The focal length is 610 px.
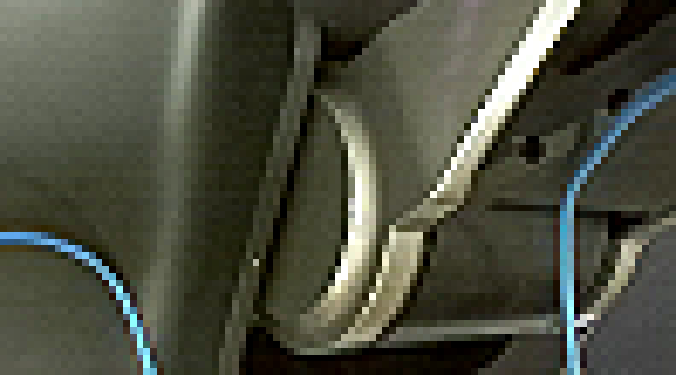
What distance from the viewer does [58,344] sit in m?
0.256

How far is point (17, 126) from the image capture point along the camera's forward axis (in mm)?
232

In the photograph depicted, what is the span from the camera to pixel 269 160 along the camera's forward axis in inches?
10.01

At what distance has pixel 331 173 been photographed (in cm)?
24.3

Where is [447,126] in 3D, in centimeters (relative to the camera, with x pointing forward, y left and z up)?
(21.3, -3.8, 2.1)

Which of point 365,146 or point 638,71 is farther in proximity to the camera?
point 365,146

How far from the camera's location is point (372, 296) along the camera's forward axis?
23.4 cm

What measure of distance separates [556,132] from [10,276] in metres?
0.211

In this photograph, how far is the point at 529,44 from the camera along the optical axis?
0.197 m

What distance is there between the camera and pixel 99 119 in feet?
0.812

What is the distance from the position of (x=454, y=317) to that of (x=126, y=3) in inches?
7.38

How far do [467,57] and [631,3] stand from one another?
57 mm

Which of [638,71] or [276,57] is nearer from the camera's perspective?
[638,71]

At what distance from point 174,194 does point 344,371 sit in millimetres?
147

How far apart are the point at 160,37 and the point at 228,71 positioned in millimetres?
31

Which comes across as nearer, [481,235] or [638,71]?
[638,71]

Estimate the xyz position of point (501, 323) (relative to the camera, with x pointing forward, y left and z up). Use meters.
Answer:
(0.282, -0.075, -0.063)

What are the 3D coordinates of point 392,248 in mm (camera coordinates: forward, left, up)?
(228, -20, -23)

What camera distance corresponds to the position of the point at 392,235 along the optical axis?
0.744 feet

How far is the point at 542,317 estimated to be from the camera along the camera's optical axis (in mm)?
293

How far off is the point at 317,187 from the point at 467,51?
0.081m
